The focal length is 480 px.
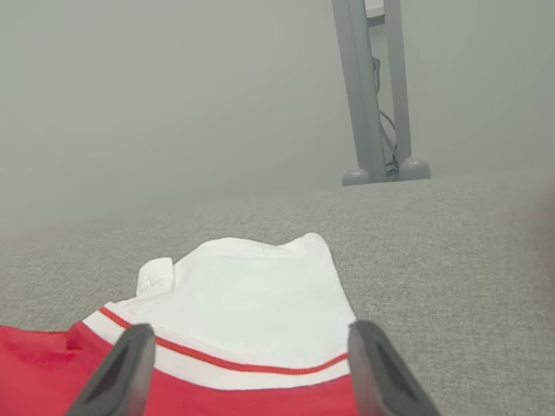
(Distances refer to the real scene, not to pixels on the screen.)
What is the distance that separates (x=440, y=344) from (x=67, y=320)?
21.6 centimetres

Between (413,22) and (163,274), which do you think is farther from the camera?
(413,22)

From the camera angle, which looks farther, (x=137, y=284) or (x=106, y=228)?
(x=106, y=228)

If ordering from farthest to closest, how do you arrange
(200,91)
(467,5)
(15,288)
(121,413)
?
(200,91), (467,5), (15,288), (121,413)

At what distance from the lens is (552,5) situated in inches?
21.35

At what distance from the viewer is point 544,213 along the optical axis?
0.890 ft

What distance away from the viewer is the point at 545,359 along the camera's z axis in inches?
7.20

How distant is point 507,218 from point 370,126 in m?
0.400

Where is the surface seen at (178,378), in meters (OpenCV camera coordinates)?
(-0.044, 0.077, 0.207)

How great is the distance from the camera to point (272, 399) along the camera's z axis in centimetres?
18.6

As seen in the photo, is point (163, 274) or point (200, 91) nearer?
point (163, 274)

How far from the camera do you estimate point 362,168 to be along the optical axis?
0.692m

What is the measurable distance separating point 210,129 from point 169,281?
0.463 metres

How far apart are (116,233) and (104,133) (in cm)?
40.4

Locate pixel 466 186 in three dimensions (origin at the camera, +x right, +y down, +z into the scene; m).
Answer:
(0.124, -0.013, 0.326)

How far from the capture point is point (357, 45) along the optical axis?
60.9cm

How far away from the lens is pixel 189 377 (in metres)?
0.206

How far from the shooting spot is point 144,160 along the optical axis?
2.493ft

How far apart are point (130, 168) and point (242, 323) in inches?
23.66

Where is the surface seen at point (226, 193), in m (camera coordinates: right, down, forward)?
(-0.081, -0.023, 0.758)

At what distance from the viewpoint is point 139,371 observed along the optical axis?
8.7 cm

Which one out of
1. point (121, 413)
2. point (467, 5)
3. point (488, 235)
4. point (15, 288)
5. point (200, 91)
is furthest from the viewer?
point (200, 91)

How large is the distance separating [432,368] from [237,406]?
8.0cm
